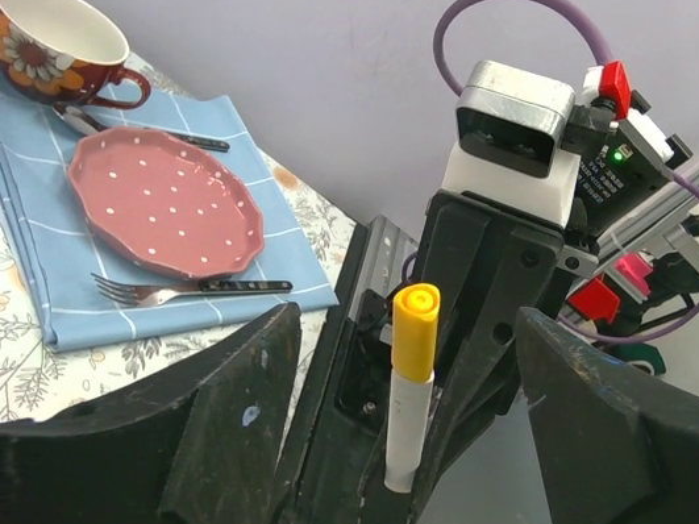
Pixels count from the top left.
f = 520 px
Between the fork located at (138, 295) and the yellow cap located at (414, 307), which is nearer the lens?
yellow cap
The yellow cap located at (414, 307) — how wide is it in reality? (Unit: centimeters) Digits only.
1.2
